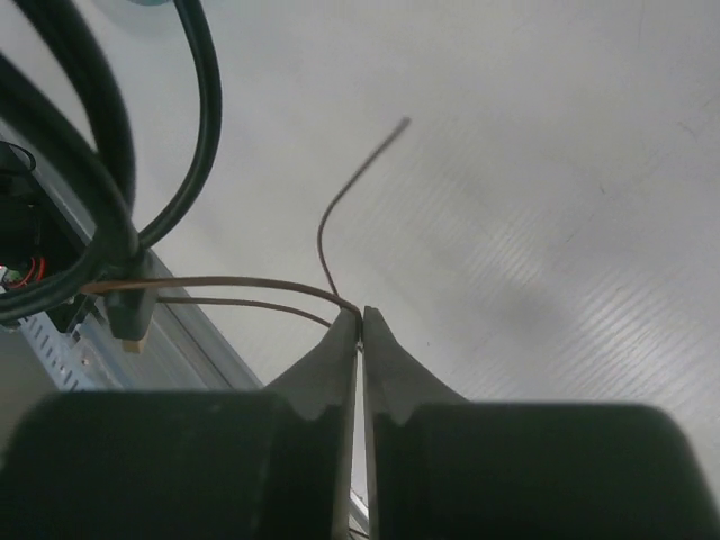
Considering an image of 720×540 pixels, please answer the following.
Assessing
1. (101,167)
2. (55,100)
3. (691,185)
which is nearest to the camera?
(101,167)

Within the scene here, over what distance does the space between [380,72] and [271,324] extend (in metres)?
0.176

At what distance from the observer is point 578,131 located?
22.4 centimetres

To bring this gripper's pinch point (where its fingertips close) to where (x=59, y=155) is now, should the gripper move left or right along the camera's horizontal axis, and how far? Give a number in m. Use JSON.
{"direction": "left", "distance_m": 0.048}

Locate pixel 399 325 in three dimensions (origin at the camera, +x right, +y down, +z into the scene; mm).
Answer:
(23, 30, 262)

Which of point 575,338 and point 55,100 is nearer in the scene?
point 575,338

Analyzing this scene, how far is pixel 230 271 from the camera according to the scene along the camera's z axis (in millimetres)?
313

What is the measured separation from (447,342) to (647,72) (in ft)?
0.554

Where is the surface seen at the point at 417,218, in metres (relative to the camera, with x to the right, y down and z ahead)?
(0.033, -0.034, 0.258)

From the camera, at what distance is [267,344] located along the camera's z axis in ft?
0.985

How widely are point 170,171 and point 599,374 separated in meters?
0.320

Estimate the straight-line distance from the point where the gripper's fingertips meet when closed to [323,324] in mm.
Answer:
136

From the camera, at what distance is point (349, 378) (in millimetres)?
96

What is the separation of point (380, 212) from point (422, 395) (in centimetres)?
19.6

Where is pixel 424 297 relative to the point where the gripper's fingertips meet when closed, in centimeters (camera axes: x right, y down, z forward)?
(3.8, -0.5, 10.6)

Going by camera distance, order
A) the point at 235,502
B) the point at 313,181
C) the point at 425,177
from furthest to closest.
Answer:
the point at 313,181, the point at 425,177, the point at 235,502

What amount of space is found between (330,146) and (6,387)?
1.344ft

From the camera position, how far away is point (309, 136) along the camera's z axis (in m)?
0.287

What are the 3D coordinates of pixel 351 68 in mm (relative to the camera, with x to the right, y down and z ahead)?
(-6, -131, 276)

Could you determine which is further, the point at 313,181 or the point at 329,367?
the point at 313,181

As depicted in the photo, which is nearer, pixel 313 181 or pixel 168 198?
pixel 313 181

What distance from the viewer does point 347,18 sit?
27.8cm

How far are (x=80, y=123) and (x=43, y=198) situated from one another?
75 millimetres

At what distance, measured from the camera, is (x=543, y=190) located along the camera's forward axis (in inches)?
9.07

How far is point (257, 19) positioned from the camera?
1.003ft

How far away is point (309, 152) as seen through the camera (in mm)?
287

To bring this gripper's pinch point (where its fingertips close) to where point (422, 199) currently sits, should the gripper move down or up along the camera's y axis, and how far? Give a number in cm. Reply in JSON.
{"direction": "up", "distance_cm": 6.2}
